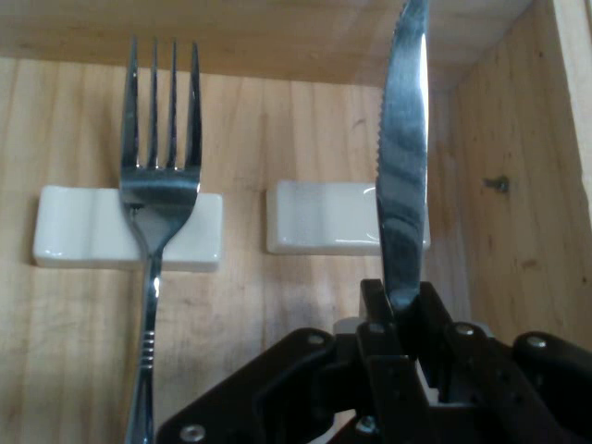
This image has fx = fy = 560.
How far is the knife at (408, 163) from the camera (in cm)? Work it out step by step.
True size ~ 1.4 cm
Edges: (379, 163), (427, 164)
Size in the image = sqrt((427 - 379)**2 + (164 - 163)**2) = 48 px
Depth = focal length * true size / size in the image = 560 * 1.4 / 48 = 16.3 cm
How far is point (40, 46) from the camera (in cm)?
26.2
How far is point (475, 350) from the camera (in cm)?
12.7
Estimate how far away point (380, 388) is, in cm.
10.8
